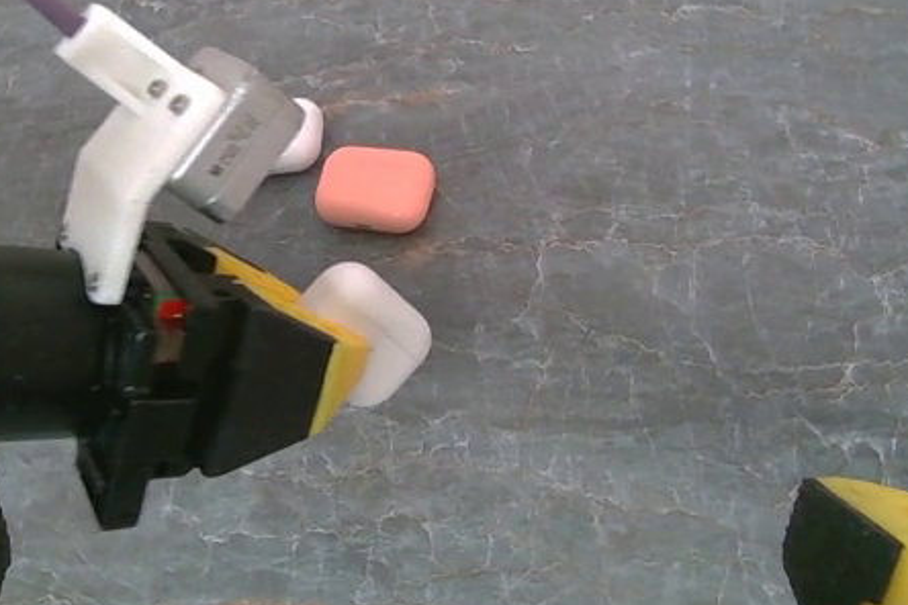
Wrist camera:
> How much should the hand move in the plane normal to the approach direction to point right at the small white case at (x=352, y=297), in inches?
left by 0.6 inches, then down by 3.1 inches
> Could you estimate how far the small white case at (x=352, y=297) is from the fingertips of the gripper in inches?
about 7.6 inches
